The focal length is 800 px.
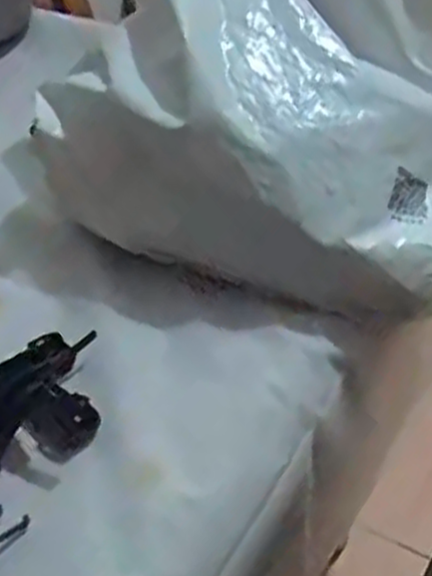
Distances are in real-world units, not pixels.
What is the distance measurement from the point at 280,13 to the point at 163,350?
0.695ft

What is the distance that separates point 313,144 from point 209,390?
147mm

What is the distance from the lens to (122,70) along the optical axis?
469 millimetres

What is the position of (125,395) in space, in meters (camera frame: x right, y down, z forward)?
(-0.048, 0.057, 0.428)

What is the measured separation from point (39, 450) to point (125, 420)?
0.04 meters

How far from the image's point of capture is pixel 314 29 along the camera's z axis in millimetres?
475

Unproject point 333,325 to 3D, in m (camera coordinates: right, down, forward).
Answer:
(0.070, 0.022, 0.466)

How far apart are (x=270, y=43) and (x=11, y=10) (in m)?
0.40

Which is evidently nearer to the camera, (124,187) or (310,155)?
(310,155)

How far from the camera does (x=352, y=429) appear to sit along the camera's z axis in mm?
482

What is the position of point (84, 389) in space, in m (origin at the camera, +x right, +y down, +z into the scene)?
(-0.070, 0.055, 0.432)

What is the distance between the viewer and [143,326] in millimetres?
465

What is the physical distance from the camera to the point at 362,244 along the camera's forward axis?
0.43m

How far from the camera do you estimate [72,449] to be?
16.01 inches

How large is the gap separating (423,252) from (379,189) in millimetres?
44

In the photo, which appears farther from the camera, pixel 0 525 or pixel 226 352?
pixel 226 352

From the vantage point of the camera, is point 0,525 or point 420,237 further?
point 420,237

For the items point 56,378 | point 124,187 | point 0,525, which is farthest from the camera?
point 124,187

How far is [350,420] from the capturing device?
1.569ft

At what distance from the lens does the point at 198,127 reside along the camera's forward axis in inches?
17.25

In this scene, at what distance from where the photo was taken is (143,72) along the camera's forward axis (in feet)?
1.54

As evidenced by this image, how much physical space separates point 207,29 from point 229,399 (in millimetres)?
209

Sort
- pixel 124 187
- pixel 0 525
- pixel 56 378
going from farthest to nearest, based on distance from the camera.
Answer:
pixel 124 187
pixel 56 378
pixel 0 525
